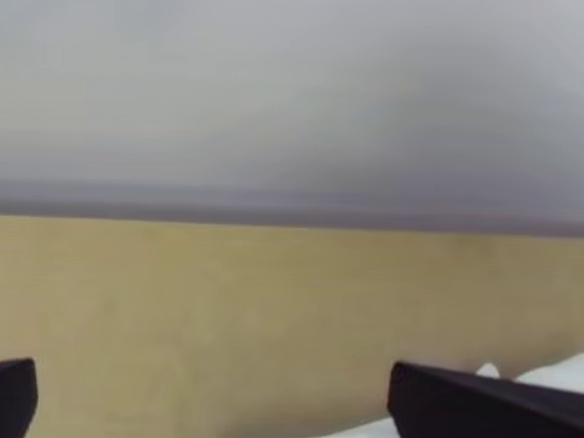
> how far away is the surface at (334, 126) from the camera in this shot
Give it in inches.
About 17.8in.
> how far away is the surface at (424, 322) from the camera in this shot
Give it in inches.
About 17.5in.
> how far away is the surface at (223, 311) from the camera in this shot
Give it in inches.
About 16.1in.
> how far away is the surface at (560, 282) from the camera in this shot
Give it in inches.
About 19.7in.
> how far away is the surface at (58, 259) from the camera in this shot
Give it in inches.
About 15.6in.
